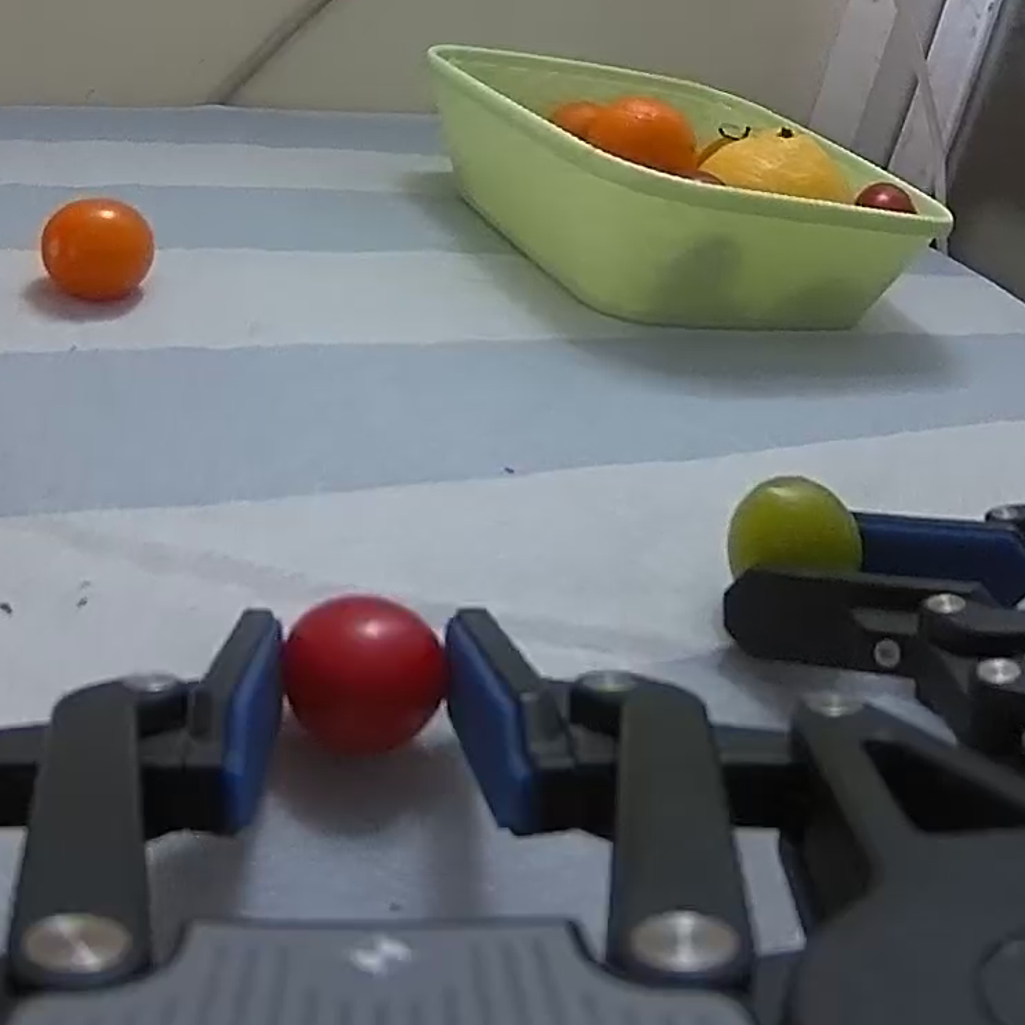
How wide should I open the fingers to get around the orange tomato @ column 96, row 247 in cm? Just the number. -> 3.1
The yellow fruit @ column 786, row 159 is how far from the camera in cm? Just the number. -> 34.3
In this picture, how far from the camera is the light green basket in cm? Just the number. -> 31.1
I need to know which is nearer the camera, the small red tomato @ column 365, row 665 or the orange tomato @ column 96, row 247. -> small red tomato
